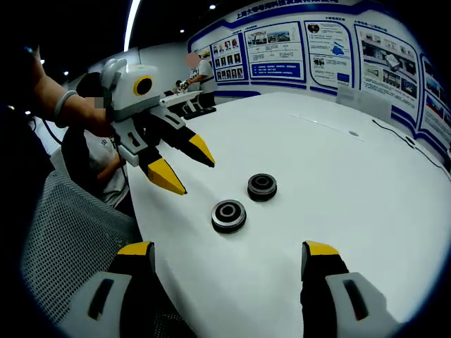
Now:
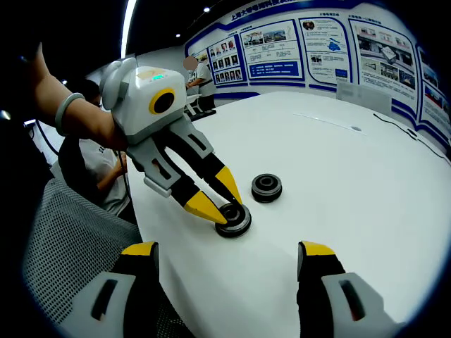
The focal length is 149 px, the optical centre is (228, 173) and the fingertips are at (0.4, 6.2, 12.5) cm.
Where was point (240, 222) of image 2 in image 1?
[236, 219]
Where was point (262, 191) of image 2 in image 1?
[258, 190]
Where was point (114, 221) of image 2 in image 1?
[113, 214]
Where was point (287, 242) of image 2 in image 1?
[283, 241]
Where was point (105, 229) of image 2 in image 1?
[104, 222]
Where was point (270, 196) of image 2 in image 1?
[266, 195]
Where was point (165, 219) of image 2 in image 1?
[162, 213]
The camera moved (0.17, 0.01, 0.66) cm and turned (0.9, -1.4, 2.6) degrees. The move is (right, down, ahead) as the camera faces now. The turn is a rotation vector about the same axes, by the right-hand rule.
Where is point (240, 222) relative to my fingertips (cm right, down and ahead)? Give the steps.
Same point in image 1: (236, 219)
Lens distortion: small
With the camera's turn undone = (236, 219) rotated by (-0.9, 1.4, -2.6) degrees = (242, 221)
Shift in x = 242 - 240 = 2 px, too small to triangulate
Depth ≈ 15.7 cm
Right of the camera ≈ 1.4 cm
Down from the camera ≈ 5.4 cm
From the fingertips = (right, down, depth) - fingertips = (1.4, 5.4, 15.7) - (0.4, 6.2, 12.5) = (1.0, -0.8, 3.2) cm
Between the fingers? no
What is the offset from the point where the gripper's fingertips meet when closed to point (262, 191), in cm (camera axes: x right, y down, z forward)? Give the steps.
Same point in image 1: (258, 190)
Lens distortion: small
With the camera's turn undone = (258, 190) rotated by (-0.9, 1.4, -2.6) degrees = (263, 191)
Shift in x = 263 - 262 = 1 px, too small to triangulate
Depth ≈ 18.9 cm
Right of the camera = (x - centre x) · depth / focal length = (262 - 228) · 18.9 / 149 = 4.3 cm
Down from the camera = (y - centre y) · depth / focal length = (191 - 173) · 18.9 / 149 = 2.3 cm
From the fingertips = (right, down, depth) - fingertips = (4.3, 2.3, 18.9) - (0.4, 6.2, 12.5) = (3.9, -3.9, 6.4) cm
Between the fingers? no
